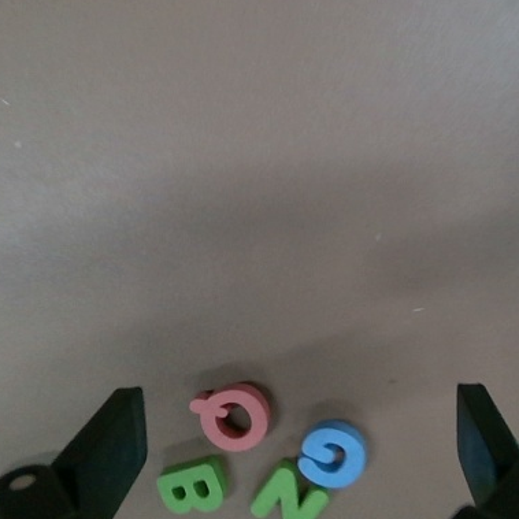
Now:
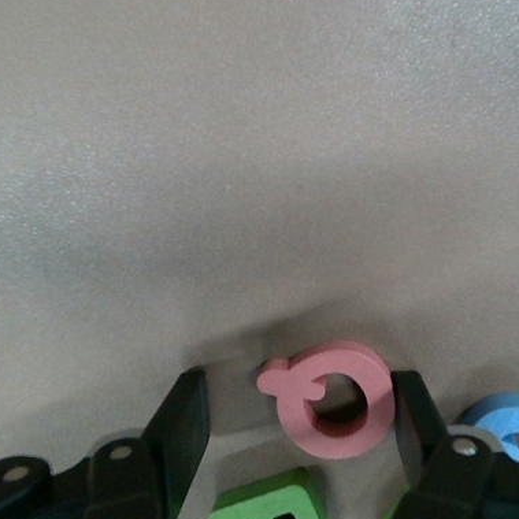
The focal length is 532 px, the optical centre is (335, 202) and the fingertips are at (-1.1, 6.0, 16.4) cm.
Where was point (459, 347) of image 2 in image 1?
[308, 387]
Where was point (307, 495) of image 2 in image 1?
[213, 470]
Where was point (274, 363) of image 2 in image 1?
[199, 395]
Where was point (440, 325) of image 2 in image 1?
[298, 372]
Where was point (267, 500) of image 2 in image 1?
[190, 472]
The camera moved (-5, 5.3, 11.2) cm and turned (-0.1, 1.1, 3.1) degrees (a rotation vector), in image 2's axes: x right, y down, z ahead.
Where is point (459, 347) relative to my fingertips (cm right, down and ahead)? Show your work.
Match in image 1: (308, 387)
Lens distortion: small
With the camera's turn undone = (308, 387) rotated by (0.1, -1.1, -3.1) degrees = (308, 388)
Disparity in x = 308 - 459 = -151 px
Pixels from centre = 308 - 335 = -27 px
Depth = (focal length * move right - pixels from centre * move ahead) / disparity = (532 * (-5) - (-27) * 11.2) / (-151) = (-2660 - (-302.4)) / (-151) = -2357.6 / (-151) = 15.6 cm
Right of the camera = (x - centre x) * depth / focal length = (459 - 335) * 15.6 / 532 = 3.6 cm
Down from the camera = (y - centre y) * depth / focal length = (347 - 202) * 15.6 / 532 = 4.3 cm
From the fingertips = (right, down, depth) - fingertips = (3.6, 4.3, 15.6) - (-1.1, 6.0, 16.4) = (4.7, -1.7, -0.8) cm
If I closed now, would that point be between the fingertips? maybe
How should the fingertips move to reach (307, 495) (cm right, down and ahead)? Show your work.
Match in image 1: (213, 470)
Lens distortion: small
With the camera's turn undone = (213, 470) rotated by (0.1, -1.1, -3.1) degrees = (217, 476)
Disparity in x = 217 - 307 = -90 px
Pixels from centre = 217 - 335 = -118 px
Depth = (focal length * move right - pixels from centre * move ahead) / disparity = (532 * (-5) - (-118) * 11.2) / (-90) = (-2660 - (-1321.6)) / (-90) = -1338.4 / (-90) = 14.9 cm
Right of the camera = (x - centre x) * depth / focal length = (307 - 335) * 14.9 / 532 = -0.8 cm
Down from the camera = (y - centre y) * depth / focal length = (495 - 202) * 14.9 / 532 = 8.2 cm
From the fingertips = (right, down, depth) - fingertips = (-0.8, 8.2, 14.9) - (-1.1, 6.0, 16.4) = (0.3, 2.2, -1.5) cm
If I closed now, would that point be between the fingertips? no
